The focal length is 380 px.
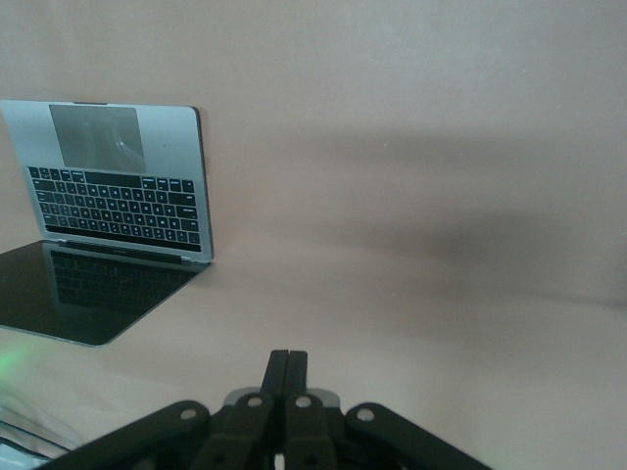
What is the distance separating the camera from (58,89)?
1.627 feet

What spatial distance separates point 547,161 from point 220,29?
371 millimetres

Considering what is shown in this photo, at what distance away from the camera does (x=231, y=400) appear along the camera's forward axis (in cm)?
12.5

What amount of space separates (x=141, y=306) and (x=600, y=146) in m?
0.499

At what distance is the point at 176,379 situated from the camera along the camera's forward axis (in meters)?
0.658

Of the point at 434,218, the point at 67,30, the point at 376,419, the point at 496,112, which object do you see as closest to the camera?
the point at 376,419

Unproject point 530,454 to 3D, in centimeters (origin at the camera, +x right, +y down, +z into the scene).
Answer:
(30.0, 30.5, 52.5)

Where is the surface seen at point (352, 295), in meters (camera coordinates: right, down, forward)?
(0.048, 0.077, 0.499)

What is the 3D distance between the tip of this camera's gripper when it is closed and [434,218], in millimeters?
315

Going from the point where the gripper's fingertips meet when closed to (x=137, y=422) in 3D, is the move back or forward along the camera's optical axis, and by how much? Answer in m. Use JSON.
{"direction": "back", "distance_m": 0.057}

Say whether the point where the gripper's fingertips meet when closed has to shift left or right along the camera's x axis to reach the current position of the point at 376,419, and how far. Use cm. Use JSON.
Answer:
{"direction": "right", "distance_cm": 2.8}

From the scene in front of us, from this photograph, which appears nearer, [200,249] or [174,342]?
[200,249]

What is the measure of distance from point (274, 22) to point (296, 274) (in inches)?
11.81

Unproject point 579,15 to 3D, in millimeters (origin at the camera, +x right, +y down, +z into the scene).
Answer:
(231, -194, 330)

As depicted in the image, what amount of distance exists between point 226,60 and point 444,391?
50.6 centimetres

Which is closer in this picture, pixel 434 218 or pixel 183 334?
pixel 434 218

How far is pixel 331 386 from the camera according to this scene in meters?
0.572

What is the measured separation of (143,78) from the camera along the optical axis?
0.459m

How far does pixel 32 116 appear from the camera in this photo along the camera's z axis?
0.518 meters

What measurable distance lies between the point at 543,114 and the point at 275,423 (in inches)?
15.03

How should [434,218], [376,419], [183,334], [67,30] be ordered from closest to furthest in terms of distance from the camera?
1. [376,419]
2. [434,218]
3. [67,30]
4. [183,334]

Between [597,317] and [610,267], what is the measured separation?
0.064 meters

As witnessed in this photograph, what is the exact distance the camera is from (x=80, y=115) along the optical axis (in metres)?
0.498

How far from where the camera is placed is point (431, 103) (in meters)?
0.387

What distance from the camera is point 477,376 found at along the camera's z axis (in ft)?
1.631

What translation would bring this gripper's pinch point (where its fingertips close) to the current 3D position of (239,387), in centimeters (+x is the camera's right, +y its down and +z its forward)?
(-11.6, 19.0, 46.2)
